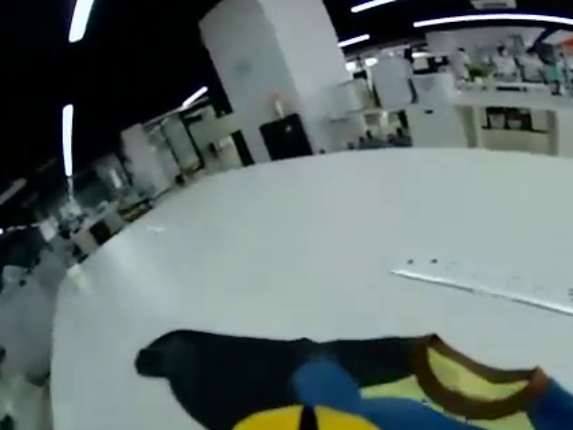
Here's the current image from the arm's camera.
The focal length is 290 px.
direct distance pixel (408,83)–pixel (337,232) (metres): 1.99
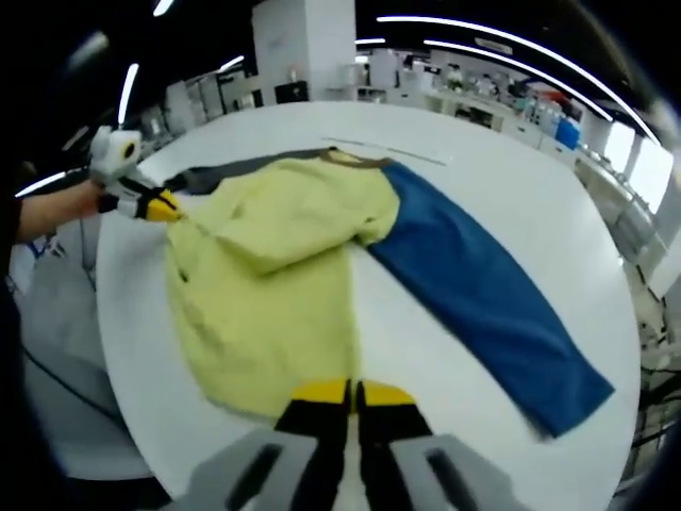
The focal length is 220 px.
direct distance pixel (326,191)–pixel (500,267) (metres): 0.22
